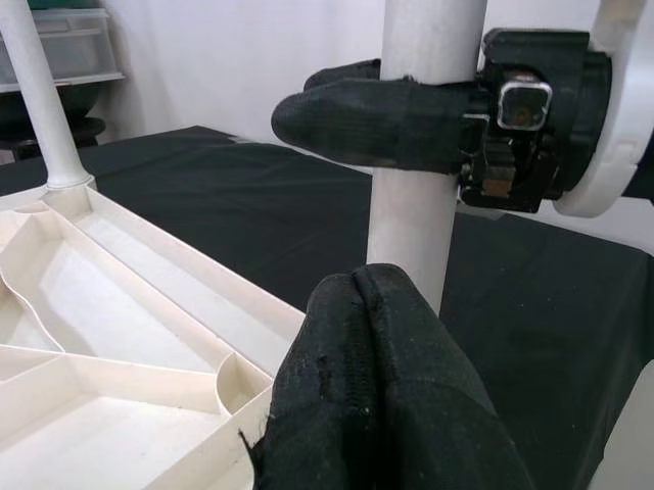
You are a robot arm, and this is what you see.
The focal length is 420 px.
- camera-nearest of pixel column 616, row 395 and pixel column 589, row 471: Pixel column 589, row 471.
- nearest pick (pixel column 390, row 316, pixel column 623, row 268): Pixel column 390, row 316.
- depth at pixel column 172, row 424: 22.5 centimetres.
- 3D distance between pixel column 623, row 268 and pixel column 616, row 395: 17.8 centimetres.
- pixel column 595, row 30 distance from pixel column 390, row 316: 12.5 centimetres.
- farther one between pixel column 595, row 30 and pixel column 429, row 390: Pixel column 595, row 30.
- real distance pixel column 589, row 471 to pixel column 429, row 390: 23.8 centimetres.
